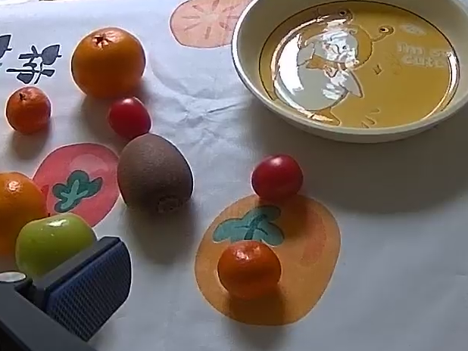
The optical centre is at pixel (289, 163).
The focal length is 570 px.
**xyz of the mandarin relative to the camera, in cm, axes x forward, y left, z up.**
[31.4, 3.1, -9.2]

